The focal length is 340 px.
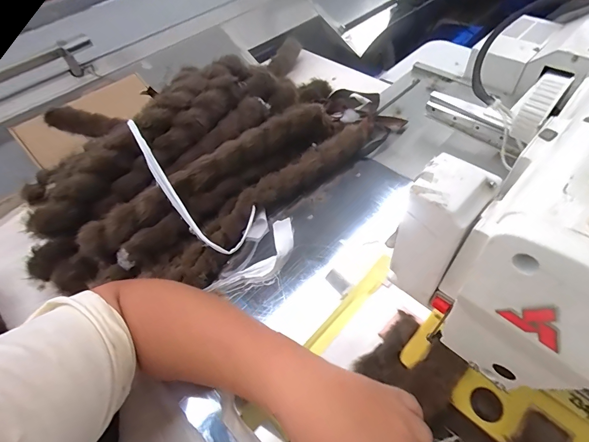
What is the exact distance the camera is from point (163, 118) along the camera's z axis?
0.508m

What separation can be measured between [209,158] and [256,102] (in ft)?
0.459

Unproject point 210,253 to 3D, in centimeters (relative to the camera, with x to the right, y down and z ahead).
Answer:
(-11.5, 4.5, 47.3)

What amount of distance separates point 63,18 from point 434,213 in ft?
5.197

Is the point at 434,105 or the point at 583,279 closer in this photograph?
the point at 583,279

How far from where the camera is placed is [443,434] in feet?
1.118

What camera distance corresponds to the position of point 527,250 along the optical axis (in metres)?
0.192

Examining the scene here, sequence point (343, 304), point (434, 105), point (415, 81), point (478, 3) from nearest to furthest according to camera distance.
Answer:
1. point (343, 304)
2. point (434, 105)
3. point (415, 81)
4. point (478, 3)

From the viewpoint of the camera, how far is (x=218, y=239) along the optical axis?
0.481 meters

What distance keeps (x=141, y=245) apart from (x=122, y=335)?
0.147m

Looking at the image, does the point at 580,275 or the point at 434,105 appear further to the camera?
the point at 434,105

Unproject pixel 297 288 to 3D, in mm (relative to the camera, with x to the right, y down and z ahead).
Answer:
(4, 91, 462)

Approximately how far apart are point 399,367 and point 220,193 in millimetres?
328

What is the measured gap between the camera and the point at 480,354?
0.968 feet

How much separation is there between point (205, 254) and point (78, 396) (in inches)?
8.92

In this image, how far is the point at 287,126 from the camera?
1.765 ft

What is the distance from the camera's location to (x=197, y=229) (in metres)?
0.471

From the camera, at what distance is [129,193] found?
19.44 inches

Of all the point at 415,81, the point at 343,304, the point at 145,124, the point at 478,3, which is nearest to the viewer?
the point at 343,304

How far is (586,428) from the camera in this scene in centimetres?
33.2

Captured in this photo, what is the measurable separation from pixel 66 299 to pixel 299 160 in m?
0.368

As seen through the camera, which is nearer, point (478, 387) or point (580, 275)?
point (580, 275)

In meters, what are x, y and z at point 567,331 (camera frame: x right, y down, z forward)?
(0.159, 0.064, 0.200)
